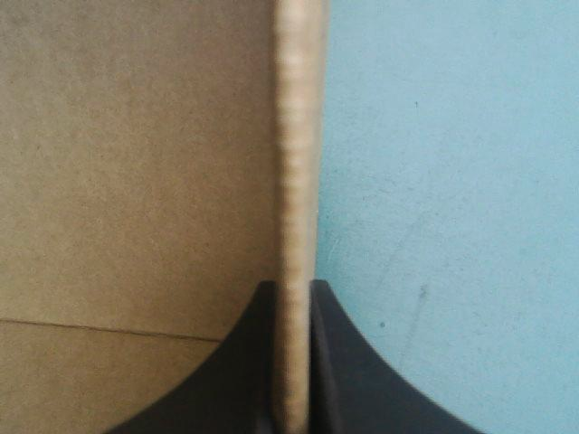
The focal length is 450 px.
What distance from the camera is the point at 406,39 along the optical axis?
368 mm

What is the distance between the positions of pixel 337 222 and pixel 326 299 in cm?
23.8

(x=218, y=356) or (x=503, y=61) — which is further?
(x=503, y=61)

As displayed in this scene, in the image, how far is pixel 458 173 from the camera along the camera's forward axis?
346mm

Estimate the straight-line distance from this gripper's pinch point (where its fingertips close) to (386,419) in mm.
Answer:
61

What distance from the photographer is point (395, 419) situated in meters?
0.06

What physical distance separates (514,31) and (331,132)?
17.1cm

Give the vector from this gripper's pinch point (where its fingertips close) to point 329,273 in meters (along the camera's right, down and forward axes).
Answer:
(0.030, 0.026, 0.212)

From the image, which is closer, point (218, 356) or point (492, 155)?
point (218, 356)

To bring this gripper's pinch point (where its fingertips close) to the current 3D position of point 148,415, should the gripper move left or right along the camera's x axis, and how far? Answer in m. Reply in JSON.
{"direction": "left", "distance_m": 0.020}

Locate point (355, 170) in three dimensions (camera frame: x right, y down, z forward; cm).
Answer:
(5.2, -2.0, 34.9)

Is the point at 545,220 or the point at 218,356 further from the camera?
the point at 545,220

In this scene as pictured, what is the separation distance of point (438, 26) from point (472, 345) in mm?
251

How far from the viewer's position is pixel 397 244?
13.26 inches

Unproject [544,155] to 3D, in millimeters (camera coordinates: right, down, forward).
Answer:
(196, -31, 346)

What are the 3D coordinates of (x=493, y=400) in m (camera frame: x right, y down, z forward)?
(0.143, 0.142, 0.314)

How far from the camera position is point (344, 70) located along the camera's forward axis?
0.36 m

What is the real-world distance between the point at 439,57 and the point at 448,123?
56mm

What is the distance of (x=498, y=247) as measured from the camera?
33.4 centimetres

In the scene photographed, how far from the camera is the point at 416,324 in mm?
325

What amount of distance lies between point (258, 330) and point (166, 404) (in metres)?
0.03

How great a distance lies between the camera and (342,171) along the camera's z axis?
13.74 inches

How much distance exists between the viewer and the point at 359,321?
12.88 inches

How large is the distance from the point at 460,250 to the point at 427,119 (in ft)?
0.34

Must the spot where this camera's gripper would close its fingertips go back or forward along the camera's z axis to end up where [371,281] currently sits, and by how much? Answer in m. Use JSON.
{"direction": "forward", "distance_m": 0.210}
